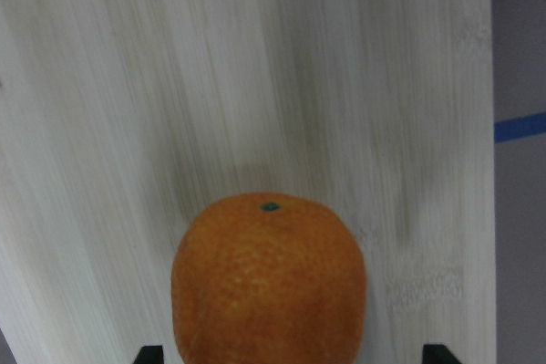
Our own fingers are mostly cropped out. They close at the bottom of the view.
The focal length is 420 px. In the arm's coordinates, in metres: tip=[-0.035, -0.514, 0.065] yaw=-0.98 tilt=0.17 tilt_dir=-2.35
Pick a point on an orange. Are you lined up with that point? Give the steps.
Orange: at (269, 275)
Going straight down, the gripper lands at: (289, 355)
Error right in the picture ~ -0.008 m
Error up in the picture ~ 0.043 m
Picture right, in the arm's axes = (cos(yaw), sin(yaw)) = (cos(-0.98), sin(-0.98)) = (0.557, -0.830)
Picture up, in the arm's axes = (-sin(yaw), cos(yaw)) = (0.830, 0.557)
Move = error right * picture right + error up * picture up = -0.008 * (0.557, -0.830) + 0.043 * (0.830, 0.557) = (0.031, 0.031) m
Goal = tip + move = (-0.035, -0.514) + (0.031, 0.031) = (-0.004, -0.483) m
Length of the move = sqrt(0.031**2 + 0.031**2) = 0.044 m
Lined up (within 0.02 m)? 0.044 >= 0.02, so no
